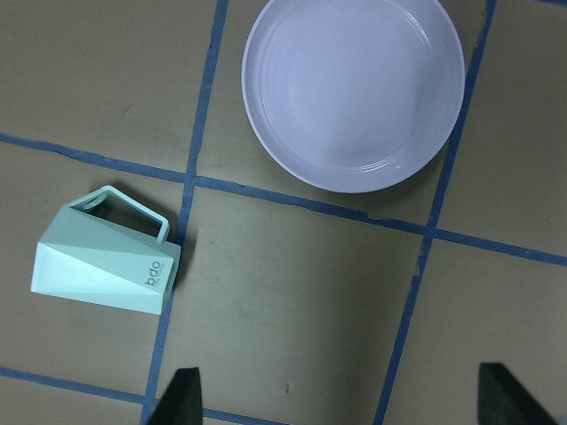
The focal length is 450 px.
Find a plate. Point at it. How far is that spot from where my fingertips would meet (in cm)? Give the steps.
Where the fingertips would meet: at (336, 375), depth ≈ 16.0 cm
Plate: at (354, 60), depth ≈ 42.3 cm
Forward = object depth - fingertip depth = 42.3 - 16.0 = 26.3 cm
Right of the fingertips ≈ 3.7 cm
Down from the fingertips ≈ -20.0 cm
Distance = sqrt(forward^2 + right^2 + down^2) = sqrt(26.3^2 + 3.7^2 + (-20.0)^2) = 33.2 cm
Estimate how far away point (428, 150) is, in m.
0.421
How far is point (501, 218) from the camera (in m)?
0.455
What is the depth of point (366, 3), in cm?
41.2
